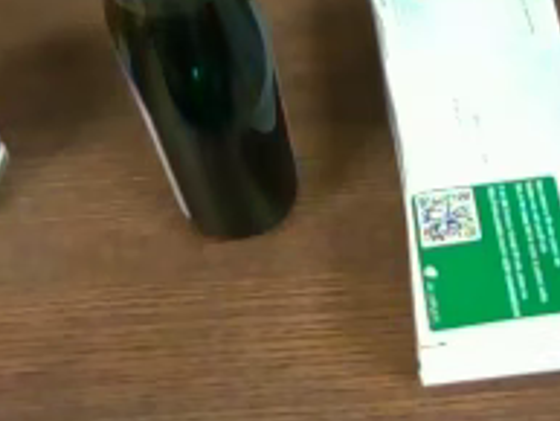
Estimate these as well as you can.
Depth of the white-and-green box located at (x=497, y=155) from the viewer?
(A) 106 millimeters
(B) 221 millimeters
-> (B)
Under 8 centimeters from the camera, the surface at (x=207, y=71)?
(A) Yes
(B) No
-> (B)
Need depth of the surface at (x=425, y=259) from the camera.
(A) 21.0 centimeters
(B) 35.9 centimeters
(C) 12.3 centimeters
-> (A)
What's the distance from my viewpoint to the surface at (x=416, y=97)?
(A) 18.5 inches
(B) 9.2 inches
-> (B)
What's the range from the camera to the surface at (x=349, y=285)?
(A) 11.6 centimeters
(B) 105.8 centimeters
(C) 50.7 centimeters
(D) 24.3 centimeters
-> (D)
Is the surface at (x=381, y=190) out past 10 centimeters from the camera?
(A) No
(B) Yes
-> (B)
